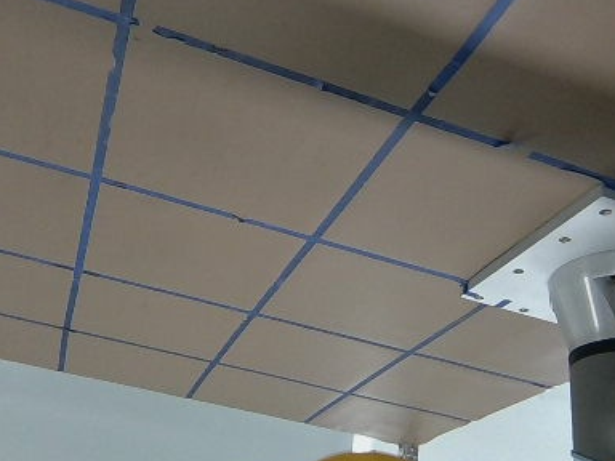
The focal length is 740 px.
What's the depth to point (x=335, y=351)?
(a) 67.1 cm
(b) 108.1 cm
b
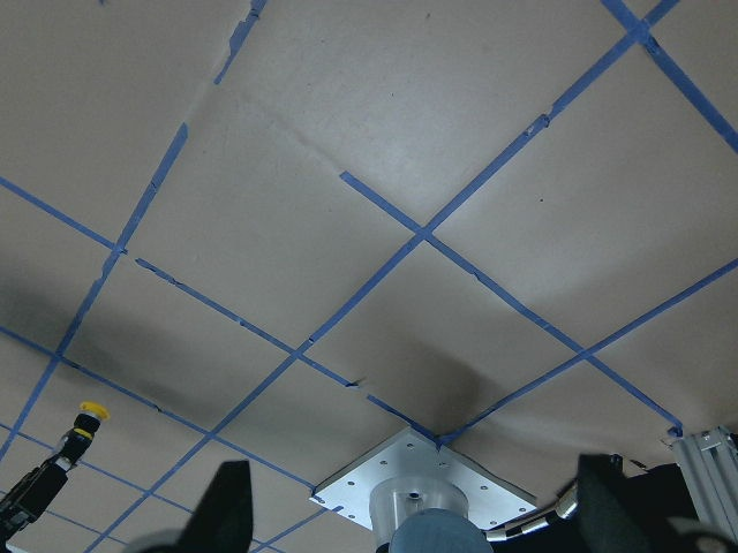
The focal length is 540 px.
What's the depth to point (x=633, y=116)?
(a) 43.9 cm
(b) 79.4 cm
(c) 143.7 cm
a
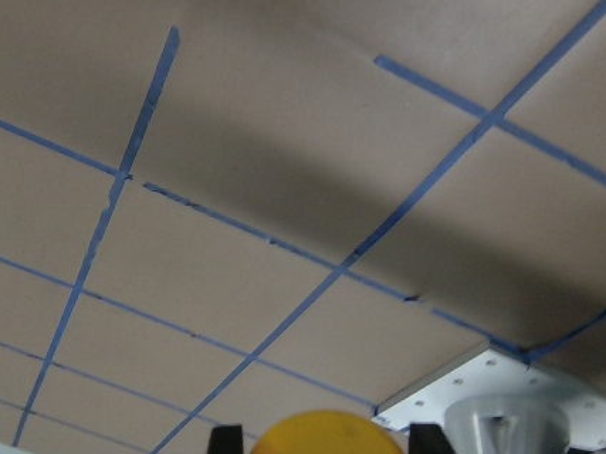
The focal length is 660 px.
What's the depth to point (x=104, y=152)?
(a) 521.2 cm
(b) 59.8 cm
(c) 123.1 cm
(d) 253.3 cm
b
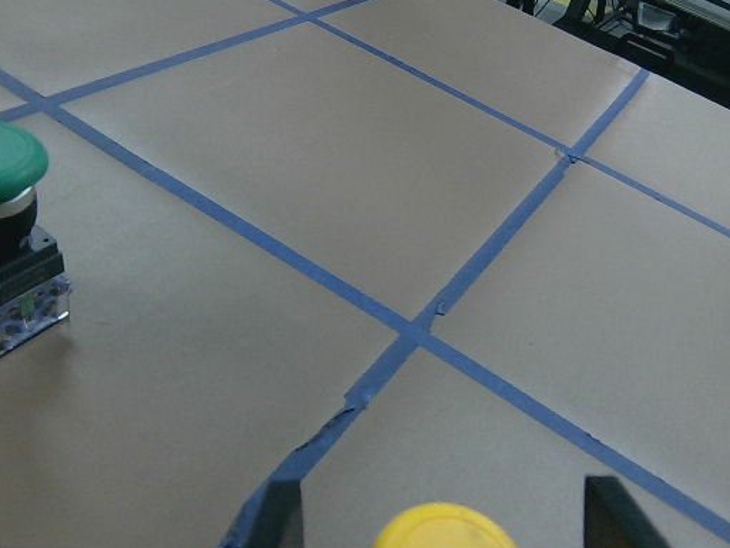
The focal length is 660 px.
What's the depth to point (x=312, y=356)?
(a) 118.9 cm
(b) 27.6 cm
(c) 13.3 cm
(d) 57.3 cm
b
